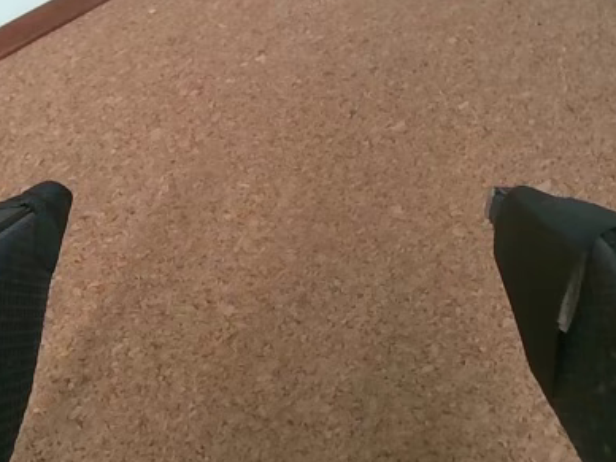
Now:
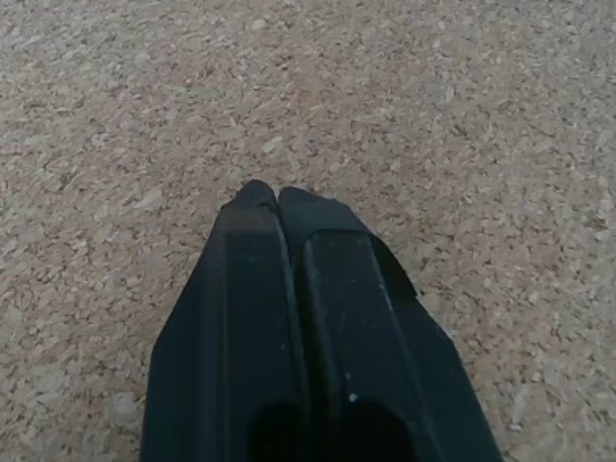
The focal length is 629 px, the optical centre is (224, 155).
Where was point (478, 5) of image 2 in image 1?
[588, 39]
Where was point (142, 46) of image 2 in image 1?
[384, 47]
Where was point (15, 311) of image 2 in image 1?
[337, 169]
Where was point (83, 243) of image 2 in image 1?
[367, 143]
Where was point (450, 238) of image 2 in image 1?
[559, 158]
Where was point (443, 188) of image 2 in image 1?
[557, 135]
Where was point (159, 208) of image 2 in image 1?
[404, 130]
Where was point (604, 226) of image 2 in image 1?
out of view
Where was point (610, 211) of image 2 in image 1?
out of view
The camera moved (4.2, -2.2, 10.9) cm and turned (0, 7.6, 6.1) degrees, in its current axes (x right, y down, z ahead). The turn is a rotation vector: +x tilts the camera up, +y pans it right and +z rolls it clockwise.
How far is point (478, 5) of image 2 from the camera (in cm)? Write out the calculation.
Match in image 1: (588, 39)
Lens distortion: small
Corrected for the turn = (588, 39) rotated by (0, -7.6, -6.1) degrees = (471, 15)
Parallax in y = 15 - 5 = 10 px
Pixels from centre = 15 - 155 = -140 px
Depth = (focal length · move down - pixels from centre · move ahead) / parallax = (629 · (-2.2) - (-140) · 10.9) / 10 = (-1383.8 - (-1526)) / 10 = 142.2 / 10 = 14.2 cm
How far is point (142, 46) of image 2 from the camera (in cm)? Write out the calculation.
Match in image 1: (384, 47)
Lens distortion: small
Corrected for the turn = (384, 47) rotated by (0, -7.6, -6.1) degrees = (286, 38)
Parallax in x = 286 - 142 = 144 px
Pixels from centre = 286 - 224 = 62 px
Depth = (focal length · move right - pixels from centre · move ahead) / parallax = (629 · 4.2 - 62 · 10.9) / 144 = (2641.8 - 675.8) / 144 = 1966 / 144 = 13.7 cm
